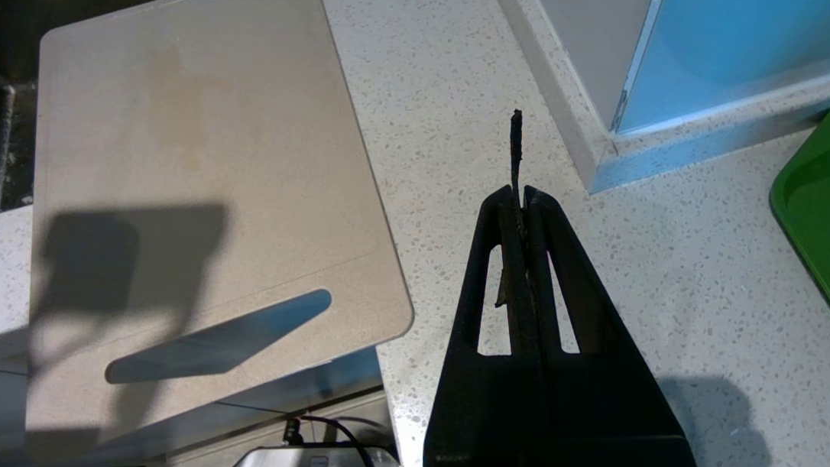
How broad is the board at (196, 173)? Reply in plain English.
Width-wise, the board at (196, 173) comes in at 26.5 cm.
